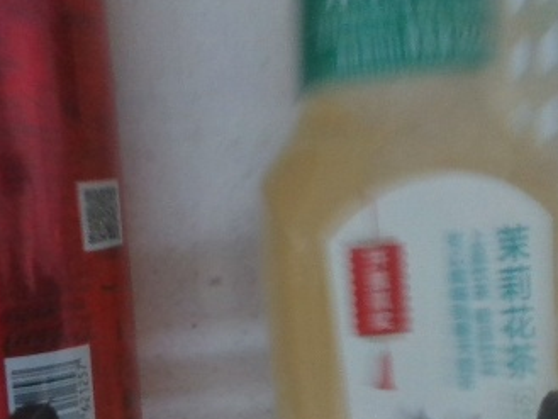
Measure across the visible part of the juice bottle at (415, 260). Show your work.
Physical size ≈ 6.6 cm
Edge pixels: (268, 263), (553, 259)
Size in pixels = sqrt((553 - 268)^2 + (263 - 259)^2) = 285 px
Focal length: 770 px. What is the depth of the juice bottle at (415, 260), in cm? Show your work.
Distance = focal length * physical size / size in pixels = 770 * 6.6 / 285 = 17.8 cm
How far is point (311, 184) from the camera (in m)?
0.183
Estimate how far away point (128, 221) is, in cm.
21.3
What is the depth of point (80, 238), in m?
0.178
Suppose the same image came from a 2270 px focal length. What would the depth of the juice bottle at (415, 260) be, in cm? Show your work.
Distance = focal length * physical size / size in pixels = 2270 * 6.6 / 285 = 52.6 cm
